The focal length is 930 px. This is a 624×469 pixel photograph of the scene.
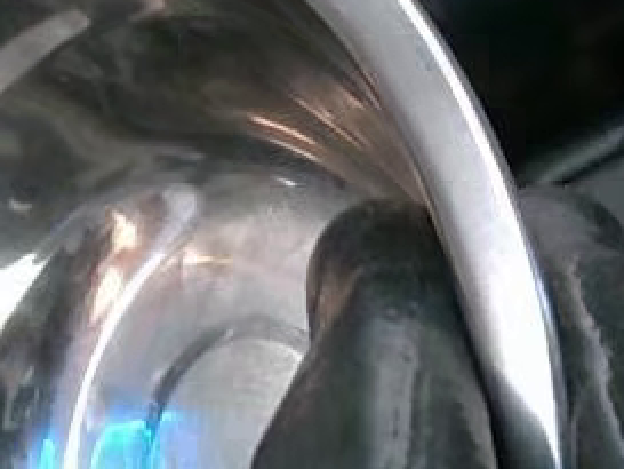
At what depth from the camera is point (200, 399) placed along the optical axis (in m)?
0.14

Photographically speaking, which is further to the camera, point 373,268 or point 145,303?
point 145,303

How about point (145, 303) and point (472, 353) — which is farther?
point (145, 303)

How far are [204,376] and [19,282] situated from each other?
38mm

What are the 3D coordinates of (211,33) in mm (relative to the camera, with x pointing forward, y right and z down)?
(120, -13, -26)

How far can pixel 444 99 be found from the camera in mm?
69

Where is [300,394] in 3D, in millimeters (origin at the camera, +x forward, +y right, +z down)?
(64, -1, 11)

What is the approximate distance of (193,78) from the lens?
5.13 inches

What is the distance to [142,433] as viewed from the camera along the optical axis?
0.15 meters

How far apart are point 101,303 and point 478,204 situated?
3.91 inches

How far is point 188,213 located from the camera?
0.14 m

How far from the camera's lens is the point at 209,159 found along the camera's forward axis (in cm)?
14.0

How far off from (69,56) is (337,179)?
4.3 centimetres

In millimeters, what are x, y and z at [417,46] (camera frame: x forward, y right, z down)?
(72, 8, -15)

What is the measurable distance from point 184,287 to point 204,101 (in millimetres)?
30

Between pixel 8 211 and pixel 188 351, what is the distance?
0.124 ft

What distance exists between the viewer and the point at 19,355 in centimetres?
15.7

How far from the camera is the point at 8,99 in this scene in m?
0.14

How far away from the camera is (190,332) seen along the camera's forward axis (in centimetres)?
14.4
